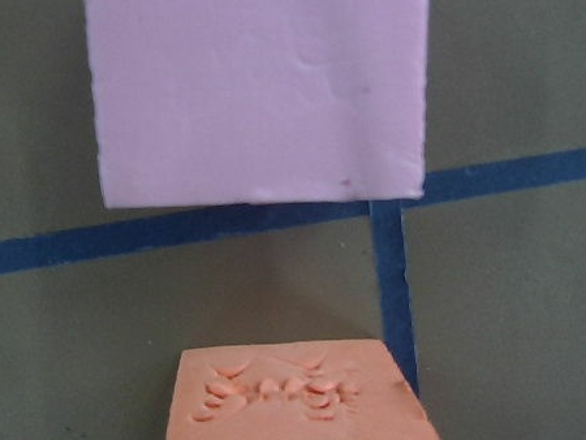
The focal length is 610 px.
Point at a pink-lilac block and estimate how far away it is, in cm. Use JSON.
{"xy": [257, 47], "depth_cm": 11.2}
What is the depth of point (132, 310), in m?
0.180
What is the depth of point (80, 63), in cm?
16.5
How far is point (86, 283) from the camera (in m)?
0.177
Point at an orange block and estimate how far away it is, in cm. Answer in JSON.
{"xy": [300, 438], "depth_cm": 12.7}
